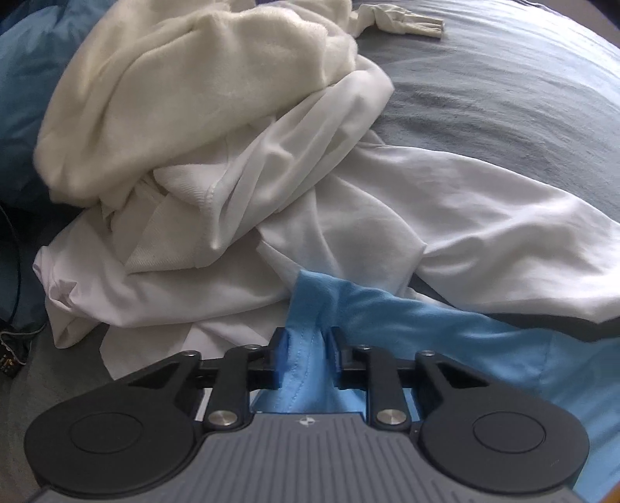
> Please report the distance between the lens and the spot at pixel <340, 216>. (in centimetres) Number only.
17.2
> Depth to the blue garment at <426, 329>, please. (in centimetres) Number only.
12.9
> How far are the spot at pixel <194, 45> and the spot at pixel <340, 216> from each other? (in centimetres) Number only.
18.9
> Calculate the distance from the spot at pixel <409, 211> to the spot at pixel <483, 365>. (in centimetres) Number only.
10.4
